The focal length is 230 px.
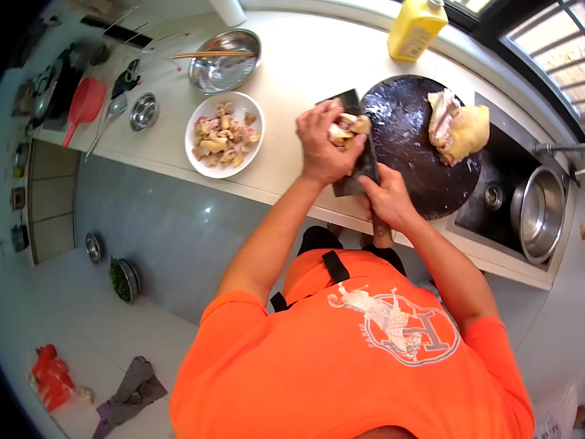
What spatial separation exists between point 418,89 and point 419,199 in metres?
0.277

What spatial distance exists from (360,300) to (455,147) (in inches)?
15.64

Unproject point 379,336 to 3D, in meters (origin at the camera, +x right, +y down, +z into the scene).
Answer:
(0.104, 0.145, 0.235)

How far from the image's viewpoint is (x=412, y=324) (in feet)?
0.871

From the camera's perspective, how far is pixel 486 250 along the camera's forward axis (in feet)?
1.602

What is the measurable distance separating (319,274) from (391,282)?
14.6 centimetres

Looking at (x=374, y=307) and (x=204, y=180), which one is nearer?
(x=374, y=307)

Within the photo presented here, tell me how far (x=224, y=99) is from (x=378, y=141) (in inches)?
15.95

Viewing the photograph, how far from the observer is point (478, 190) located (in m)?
0.638

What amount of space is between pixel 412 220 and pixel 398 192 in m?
0.053

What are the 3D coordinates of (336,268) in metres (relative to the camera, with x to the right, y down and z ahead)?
(0.085, 0.096, 0.427)

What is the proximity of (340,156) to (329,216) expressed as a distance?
0.201 meters

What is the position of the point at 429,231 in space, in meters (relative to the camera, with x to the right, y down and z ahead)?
(0.226, 0.020, 0.325)

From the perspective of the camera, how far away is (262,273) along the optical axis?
0.363 meters

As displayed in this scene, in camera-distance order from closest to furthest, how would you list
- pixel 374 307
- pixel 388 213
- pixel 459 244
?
pixel 374 307 < pixel 388 213 < pixel 459 244

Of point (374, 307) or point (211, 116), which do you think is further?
point (211, 116)

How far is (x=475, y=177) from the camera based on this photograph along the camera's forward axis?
1.399 feet

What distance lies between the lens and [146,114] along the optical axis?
2.037 feet

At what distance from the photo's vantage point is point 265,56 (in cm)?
51.7

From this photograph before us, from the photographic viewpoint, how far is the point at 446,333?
0.727 feet

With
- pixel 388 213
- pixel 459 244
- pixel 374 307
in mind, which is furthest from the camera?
pixel 459 244

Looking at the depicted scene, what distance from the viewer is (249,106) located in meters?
0.520
